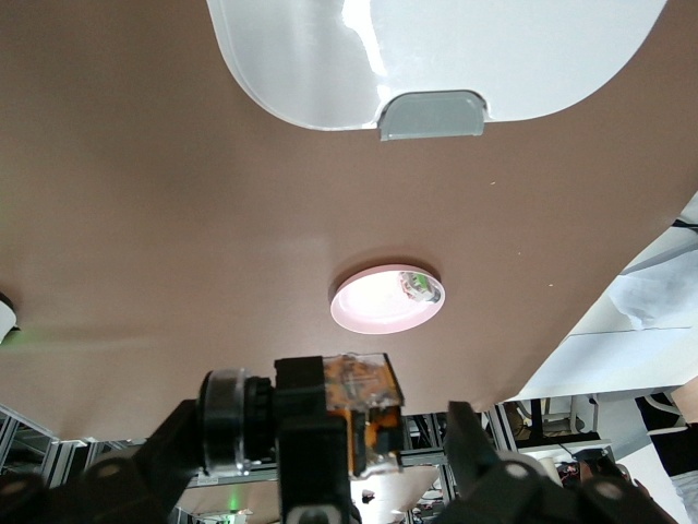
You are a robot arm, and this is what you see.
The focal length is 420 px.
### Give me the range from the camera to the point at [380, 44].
218 millimetres.

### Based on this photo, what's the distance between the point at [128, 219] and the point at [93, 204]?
39 millimetres.

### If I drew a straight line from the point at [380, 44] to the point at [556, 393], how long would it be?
1224 millimetres.

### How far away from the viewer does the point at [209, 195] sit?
485 millimetres.

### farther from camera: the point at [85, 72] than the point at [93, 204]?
Nope.

